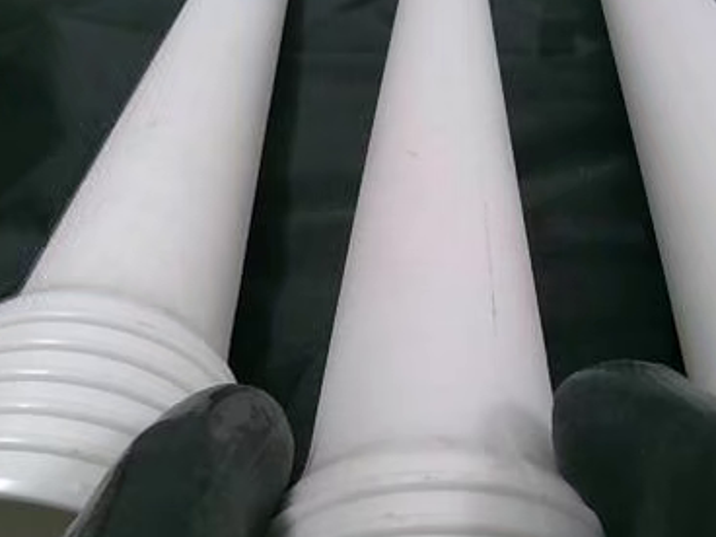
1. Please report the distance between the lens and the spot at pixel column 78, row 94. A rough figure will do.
20 cm.
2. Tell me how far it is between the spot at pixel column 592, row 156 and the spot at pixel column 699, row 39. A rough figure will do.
4 cm.
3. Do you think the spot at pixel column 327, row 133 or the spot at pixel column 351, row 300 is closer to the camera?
The spot at pixel column 351, row 300.
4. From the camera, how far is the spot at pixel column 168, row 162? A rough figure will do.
15 cm.
